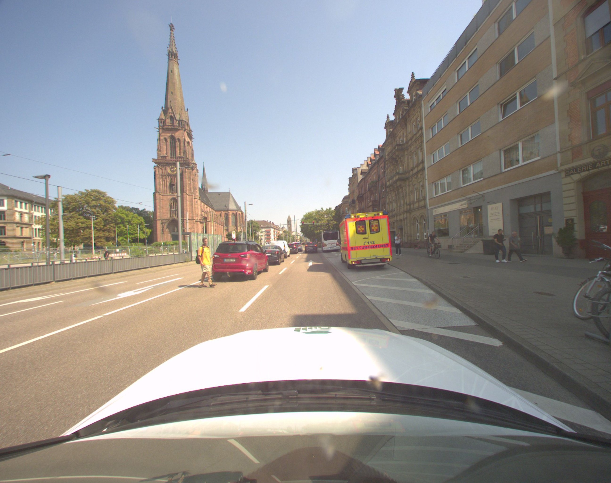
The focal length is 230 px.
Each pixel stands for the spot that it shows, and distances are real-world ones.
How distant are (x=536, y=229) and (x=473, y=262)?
5.84 meters

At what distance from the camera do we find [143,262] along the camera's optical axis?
15.1 meters

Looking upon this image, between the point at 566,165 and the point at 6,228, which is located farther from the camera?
the point at 6,228

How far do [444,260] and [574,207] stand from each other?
614cm

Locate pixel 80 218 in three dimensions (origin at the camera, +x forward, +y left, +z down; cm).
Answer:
(6036, 6046, -571)

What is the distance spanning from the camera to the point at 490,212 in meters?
16.6

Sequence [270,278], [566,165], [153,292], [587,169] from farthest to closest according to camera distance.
[566,165]
[587,169]
[270,278]
[153,292]

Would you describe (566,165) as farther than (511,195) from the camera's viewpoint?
No

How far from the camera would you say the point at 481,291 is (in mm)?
5394

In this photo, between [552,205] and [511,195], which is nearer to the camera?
[552,205]

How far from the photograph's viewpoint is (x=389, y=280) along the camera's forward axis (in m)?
7.92

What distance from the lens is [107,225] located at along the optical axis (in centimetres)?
6520

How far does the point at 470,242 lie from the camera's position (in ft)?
58.2

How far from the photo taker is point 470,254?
53.0ft

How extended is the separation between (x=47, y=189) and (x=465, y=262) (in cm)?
2015

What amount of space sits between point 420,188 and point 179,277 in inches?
1058

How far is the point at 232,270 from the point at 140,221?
255 ft

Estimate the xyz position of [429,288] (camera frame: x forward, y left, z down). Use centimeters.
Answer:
(629, -329, 132)

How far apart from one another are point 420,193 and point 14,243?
112 meters

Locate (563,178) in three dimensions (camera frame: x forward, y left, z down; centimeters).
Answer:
(1166, -1292, -312)

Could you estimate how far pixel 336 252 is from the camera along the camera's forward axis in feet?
101

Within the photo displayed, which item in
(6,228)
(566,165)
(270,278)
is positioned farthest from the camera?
(6,228)

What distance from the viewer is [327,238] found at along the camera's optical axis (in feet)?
107
